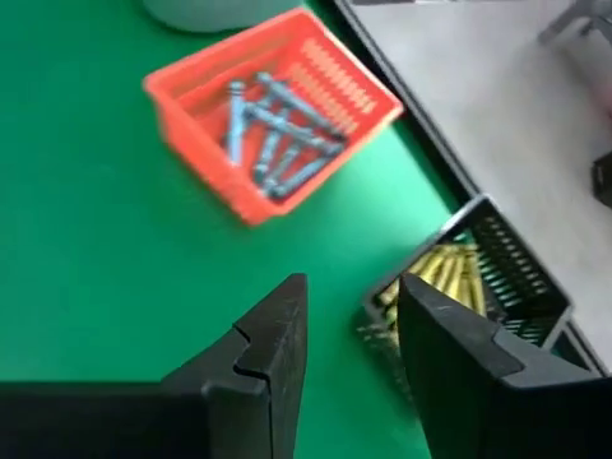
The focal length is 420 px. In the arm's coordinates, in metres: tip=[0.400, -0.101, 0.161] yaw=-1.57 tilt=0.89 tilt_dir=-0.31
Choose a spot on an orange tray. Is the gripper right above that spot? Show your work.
Orange tray: at (337, 79)
Where the gripper would land: (240, 377)
Gap right in the image ≈ 0.050 m
Gap up in the image ≈ 0.226 m
Image right, in the arm's axes = (cos(yaw), sin(yaw)) = (cos(-1.57), sin(-1.57)) = (0.001, -1.000)
Image up, in the arm's axes = (-sin(yaw), cos(yaw)) = (1.000, 0.001)
Move = gap right × image right + gap up × image up = 0.050 × (0.001, -1.000) + 0.226 × (1.000, 0.001) = (0.226, -0.050) m
New position = tip + move = (0.400, -0.101) + (0.226, -0.050) = (0.626, -0.151) m
Length of the move = √(0.226² + (-0.050)²) = 0.231 m
Lined up (within 0.02 m)? 0.231 ≥ 0.02, so no
